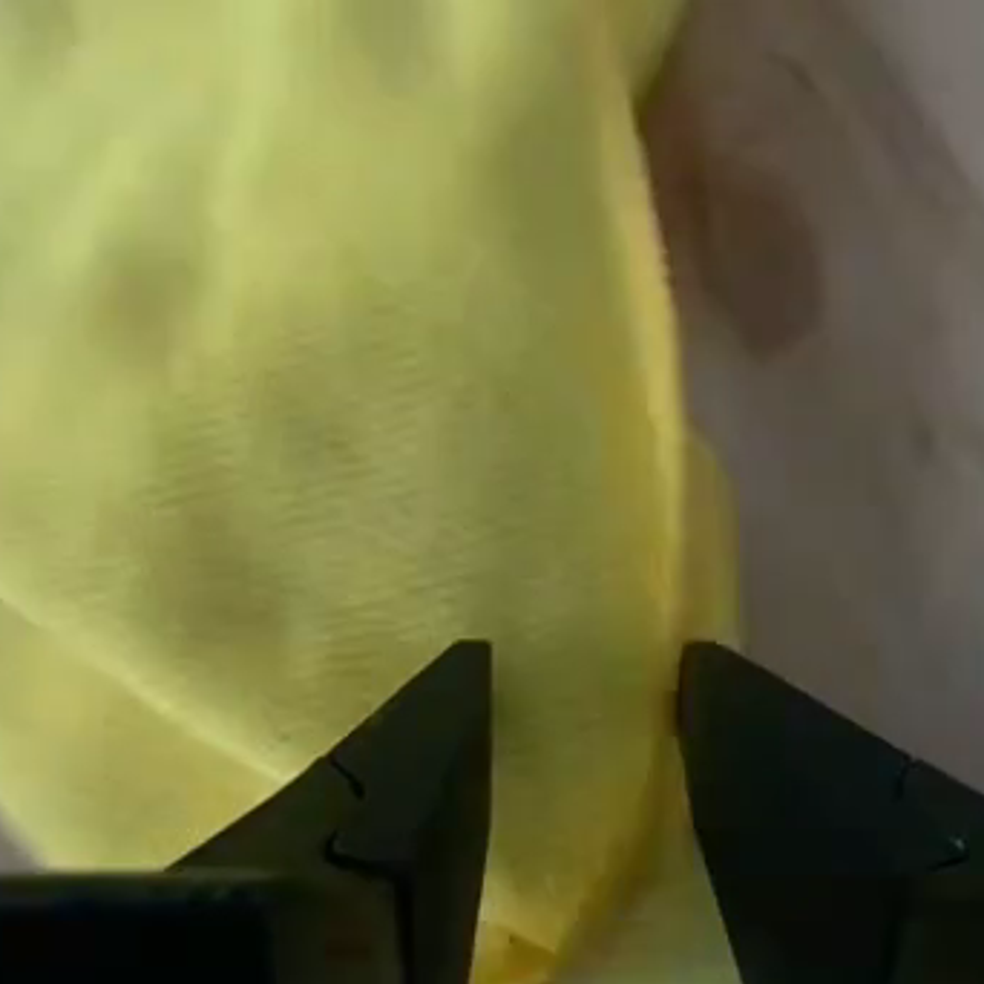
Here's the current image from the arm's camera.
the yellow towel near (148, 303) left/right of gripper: Left.
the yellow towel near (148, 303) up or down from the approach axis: Up.
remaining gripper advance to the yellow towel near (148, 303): 0.045 m.
